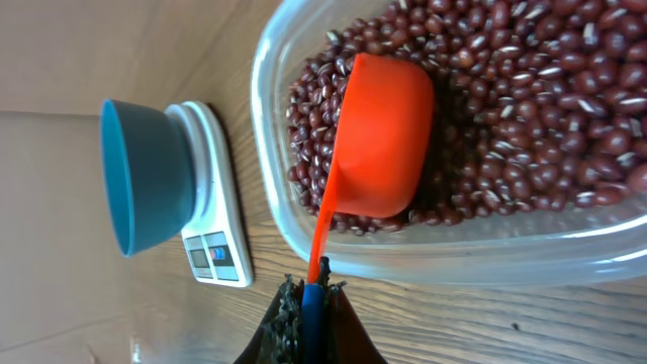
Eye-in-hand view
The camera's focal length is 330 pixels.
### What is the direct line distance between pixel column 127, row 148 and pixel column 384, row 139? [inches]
Roughly 10.0 in in a straight line.

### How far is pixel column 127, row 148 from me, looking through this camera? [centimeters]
The camera is 28.2 cm from pixel column 127, row 148.

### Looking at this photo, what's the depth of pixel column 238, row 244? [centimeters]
Estimated at 33.5 cm.

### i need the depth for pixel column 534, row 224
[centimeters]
Around 10.9 cm.

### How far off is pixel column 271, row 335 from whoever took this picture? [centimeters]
The camera is 6.4 cm from pixel column 271, row 335.

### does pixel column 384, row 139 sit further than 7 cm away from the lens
yep

